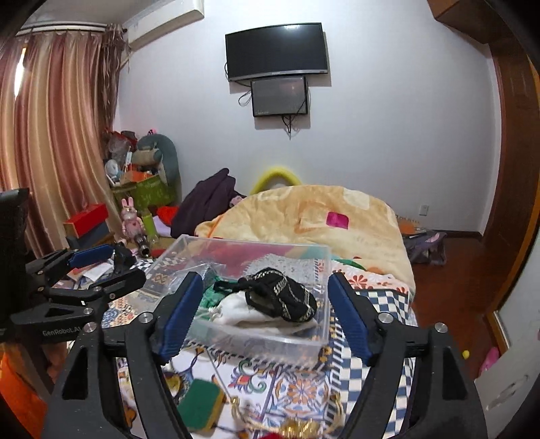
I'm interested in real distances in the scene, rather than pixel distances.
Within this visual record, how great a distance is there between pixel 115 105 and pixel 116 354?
2486 mm

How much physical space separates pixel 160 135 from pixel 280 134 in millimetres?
1075

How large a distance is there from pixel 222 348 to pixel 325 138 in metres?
1.488

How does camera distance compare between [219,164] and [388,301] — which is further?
[219,164]

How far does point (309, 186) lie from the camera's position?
86.0 centimetres

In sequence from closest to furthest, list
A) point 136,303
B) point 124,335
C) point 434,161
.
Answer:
point 124,335 < point 136,303 < point 434,161

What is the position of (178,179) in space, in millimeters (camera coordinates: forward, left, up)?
(1830, 806, 420)

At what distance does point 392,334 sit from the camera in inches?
2.46

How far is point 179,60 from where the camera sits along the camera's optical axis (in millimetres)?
1292

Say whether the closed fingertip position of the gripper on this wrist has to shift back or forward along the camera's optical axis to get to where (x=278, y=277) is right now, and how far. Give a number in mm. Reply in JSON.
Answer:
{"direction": "forward", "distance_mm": 107}

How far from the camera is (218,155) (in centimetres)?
164.4

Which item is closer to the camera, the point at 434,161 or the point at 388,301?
the point at 388,301

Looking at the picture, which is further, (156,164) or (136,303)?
(156,164)

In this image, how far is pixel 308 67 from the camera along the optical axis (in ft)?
3.643

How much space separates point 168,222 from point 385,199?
1.579 m

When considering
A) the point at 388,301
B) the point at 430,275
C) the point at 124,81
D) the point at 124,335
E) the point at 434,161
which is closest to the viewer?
the point at 124,335

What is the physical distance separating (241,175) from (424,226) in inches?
66.33

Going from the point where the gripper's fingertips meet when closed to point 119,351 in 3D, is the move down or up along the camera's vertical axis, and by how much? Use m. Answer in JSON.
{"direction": "down", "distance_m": 0.017}

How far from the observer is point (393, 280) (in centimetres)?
31.1

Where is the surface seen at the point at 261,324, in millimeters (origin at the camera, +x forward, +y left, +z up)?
(225, 3, -117)

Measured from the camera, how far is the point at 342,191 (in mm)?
815

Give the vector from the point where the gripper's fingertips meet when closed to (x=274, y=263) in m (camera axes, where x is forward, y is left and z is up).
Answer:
(0.199, -0.016, -0.026)

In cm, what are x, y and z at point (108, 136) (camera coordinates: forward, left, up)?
(152.0, 155.2, 86.9)

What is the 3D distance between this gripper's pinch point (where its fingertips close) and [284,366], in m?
0.156

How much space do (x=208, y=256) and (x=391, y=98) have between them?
1.595 meters

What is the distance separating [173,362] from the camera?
0.213 meters

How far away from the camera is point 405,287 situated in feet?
0.947
